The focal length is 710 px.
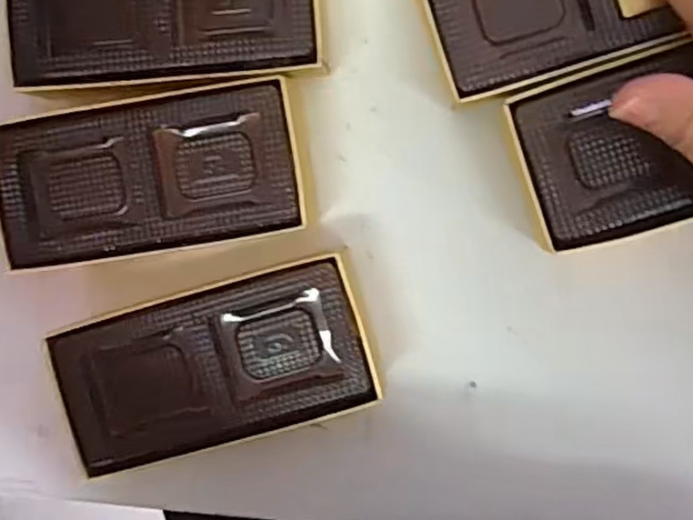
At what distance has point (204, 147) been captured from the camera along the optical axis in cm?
25.7

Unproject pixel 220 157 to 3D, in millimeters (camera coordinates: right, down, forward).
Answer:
(-46, -38, 256)

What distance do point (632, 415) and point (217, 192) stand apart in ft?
0.59

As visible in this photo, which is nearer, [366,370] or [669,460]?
[366,370]

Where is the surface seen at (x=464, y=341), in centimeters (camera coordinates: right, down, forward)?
(4.6, 3.1, 28.0)

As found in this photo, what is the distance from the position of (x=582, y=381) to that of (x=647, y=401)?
1.01 inches

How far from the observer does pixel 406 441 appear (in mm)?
287

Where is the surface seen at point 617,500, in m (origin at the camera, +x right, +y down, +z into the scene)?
(0.104, 0.091, 0.280)

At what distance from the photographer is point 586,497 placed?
281mm

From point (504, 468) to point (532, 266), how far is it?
0.261 feet

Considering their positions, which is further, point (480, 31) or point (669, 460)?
point (669, 460)

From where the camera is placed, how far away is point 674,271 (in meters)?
0.27

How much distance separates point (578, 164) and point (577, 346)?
0.243 ft

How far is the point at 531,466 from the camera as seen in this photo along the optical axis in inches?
11.13

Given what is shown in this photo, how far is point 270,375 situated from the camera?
0.27m

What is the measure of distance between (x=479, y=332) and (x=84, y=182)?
0.524ft

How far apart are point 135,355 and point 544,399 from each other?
155 millimetres

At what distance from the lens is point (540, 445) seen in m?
0.28

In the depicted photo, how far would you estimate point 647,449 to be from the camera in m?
0.28

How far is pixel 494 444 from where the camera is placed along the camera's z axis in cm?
28.3

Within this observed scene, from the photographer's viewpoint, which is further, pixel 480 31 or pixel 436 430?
pixel 436 430
